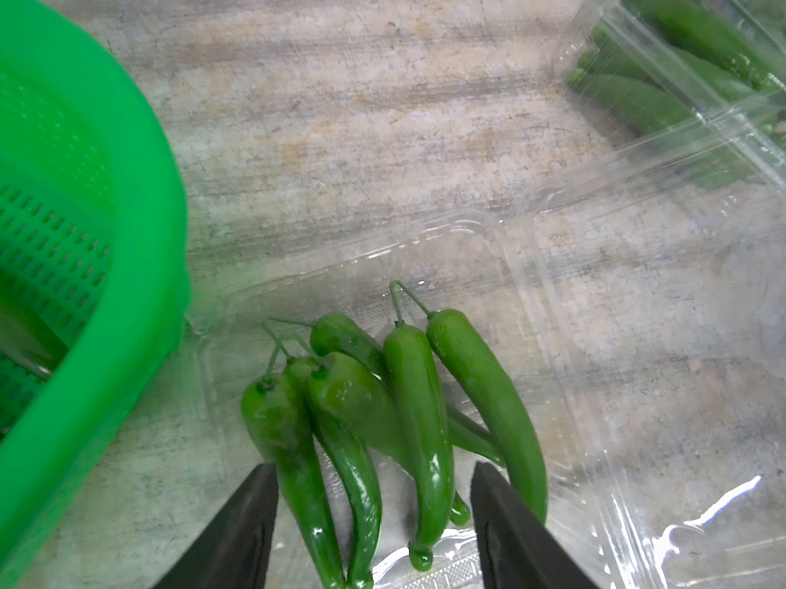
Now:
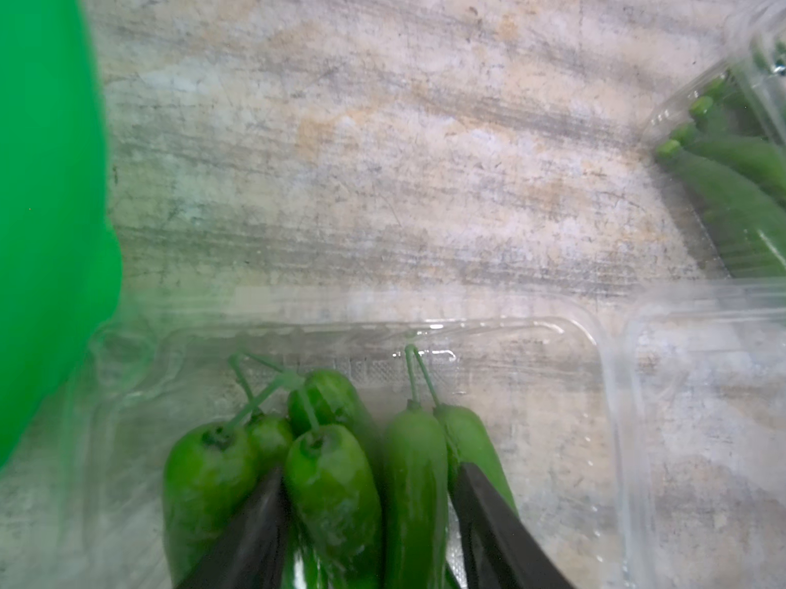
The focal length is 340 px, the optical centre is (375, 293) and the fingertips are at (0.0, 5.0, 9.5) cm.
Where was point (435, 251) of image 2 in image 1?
[401, 210]
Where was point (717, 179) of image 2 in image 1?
[610, 87]
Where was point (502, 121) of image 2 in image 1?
[432, 99]
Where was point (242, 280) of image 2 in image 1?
[265, 265]
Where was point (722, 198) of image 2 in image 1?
[620, 101]
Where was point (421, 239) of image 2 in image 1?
[388, 204]
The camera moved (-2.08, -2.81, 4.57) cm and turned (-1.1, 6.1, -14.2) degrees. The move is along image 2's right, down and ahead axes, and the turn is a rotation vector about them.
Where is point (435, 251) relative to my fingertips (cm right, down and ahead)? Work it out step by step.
Match in image 1: (401, 210)
Lens distortion: small
With the camera's turn undone = (401, 210) rotated by (1.1, -6.1, 14.2) degrees = (385, 208)
Disparity in x = 385 - 435 = -50 px
Pixels from centre = 385 - 375 = 10 px
Depth = (focal length * move right - pixels from centre * move ahead) / disparity = (340 * (-2.08) - 10 * 4.57) / (-50) = (-707.2 - 45.7) / (-50) = -752.9 / (-50) = 15.1 cm
Right of the camera ~ 2.7 cm
Down from the camera ~ -1.7 cm
From the fingertips = (right, down, depth) - fingertips = (2.7, -1.7, 15.1) - (0.0, 5.0, 9.5) = (2.7, -6.7, 5.6) cm
Between the fingers? no
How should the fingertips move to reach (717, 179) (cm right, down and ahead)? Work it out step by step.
Match in image 1: (610, 87)
Lens distortion: small
With the camera's turn undone = (610, 87) rotated by (1.1, -6.1, 14.2) degrees = (602, 149)
Disparity in x = 602 - 717 = -115 px
Pixels from centre = 602 - 375 = 227 px
Depth = (focal length * move right - pixels from centre * move ahead) / disparity = (340 * (-2.08) - 227 * 4.57) / (-115) = (-707.2 - 1037.39) / (-115) = -1744.59 / (-115) = 15.2 cm
Right of the camera ~ 15.4 cm
Down from the camera ~ -4.8 cm
From the fingertips = (right, down, depth) - fingertips = (15.4, -4.8, 15.2) - (0.0, 5.0, 9.5) = (15.4, -9.8, 5.7) cm
Between the fingers? no
